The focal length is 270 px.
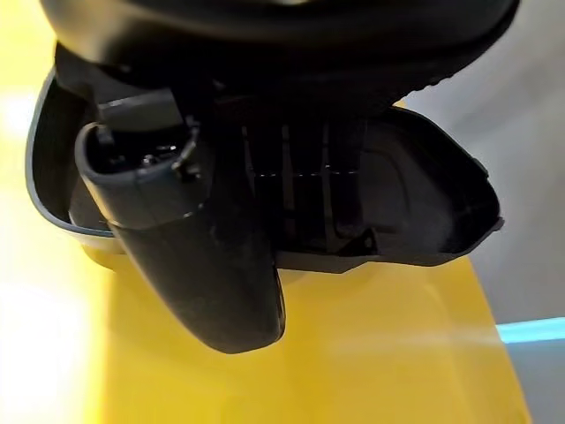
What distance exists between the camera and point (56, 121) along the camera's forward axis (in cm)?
13.5

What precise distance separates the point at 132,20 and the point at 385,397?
24.0 cm

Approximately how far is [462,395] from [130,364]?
0.25 meters

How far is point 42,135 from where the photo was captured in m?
0.13

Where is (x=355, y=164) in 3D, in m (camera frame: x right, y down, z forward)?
(0.033, -0.025, 0.119)

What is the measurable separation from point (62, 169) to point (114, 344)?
9.4 centimetres

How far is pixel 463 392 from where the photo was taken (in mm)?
219

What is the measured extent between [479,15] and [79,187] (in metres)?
0.16

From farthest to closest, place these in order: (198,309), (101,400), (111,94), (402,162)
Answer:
(402,162) → (101,400) → (198,309) → (111,94)

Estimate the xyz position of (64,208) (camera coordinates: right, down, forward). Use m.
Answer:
(-0.104, -0.006, 0.128)

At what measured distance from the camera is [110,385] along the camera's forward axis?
134 mm

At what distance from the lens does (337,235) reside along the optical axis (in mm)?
113

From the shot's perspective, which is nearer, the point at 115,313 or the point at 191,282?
the point at 191,282

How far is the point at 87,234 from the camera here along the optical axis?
0.373 feet

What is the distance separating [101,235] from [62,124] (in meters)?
0.07

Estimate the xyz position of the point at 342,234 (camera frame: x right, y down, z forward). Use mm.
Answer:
(26, 6, 114)

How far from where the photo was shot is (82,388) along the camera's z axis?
130mm

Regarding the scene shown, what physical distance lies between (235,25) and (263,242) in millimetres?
51

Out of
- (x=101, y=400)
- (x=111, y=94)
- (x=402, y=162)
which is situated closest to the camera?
(x=111, y=94)

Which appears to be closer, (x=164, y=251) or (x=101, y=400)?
(x=164, y=251)

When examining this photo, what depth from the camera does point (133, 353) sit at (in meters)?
0.14

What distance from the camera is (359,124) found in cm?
9.9

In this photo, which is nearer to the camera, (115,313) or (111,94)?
(111,94)
